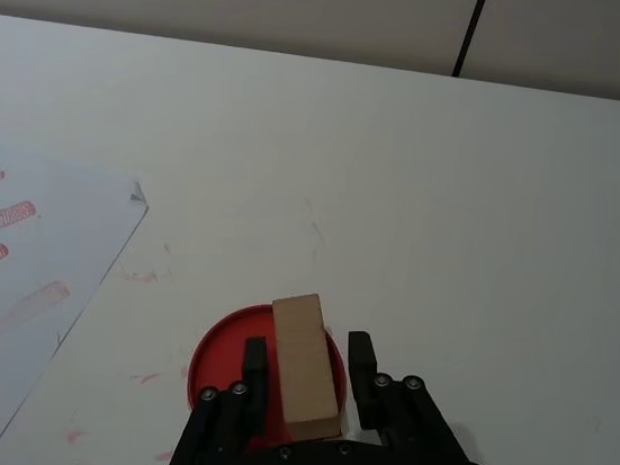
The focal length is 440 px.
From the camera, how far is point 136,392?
0.187 m

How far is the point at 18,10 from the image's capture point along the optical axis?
0.352 m

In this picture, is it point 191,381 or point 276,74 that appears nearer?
point 191,381

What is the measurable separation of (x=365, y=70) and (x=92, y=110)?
7.32 inches

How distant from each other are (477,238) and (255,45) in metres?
0.220

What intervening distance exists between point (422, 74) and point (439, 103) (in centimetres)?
3.2

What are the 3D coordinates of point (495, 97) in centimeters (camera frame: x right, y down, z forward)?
(12.7, -9.3, 30.5)

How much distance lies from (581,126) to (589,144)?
0.016 meters

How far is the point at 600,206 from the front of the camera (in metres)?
0.257

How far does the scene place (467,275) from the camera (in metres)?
0.227

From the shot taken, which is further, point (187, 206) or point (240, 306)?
point (187, 206)

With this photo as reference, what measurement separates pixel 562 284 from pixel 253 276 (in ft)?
0.513

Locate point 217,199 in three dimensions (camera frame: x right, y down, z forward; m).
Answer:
(-0.051, -0.018, 0.245)

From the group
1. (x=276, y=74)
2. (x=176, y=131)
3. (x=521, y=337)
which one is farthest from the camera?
(x=276, y=74)

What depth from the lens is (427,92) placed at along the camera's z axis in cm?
30.5

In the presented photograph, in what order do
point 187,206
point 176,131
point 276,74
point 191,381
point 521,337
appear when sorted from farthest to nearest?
point 276,74
point 176,131
point 187,206
point 521,337
point 191,381

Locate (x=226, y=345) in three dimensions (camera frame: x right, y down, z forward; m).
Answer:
(-0.035, 0.048, 0.187)

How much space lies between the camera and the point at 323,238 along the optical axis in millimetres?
236

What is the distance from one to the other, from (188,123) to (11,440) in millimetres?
189

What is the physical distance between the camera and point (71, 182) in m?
0.244

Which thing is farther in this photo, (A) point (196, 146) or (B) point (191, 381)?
(A) point (196, 146)

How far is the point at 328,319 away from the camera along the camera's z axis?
0.689ft

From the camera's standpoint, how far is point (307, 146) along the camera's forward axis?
270 millimetres
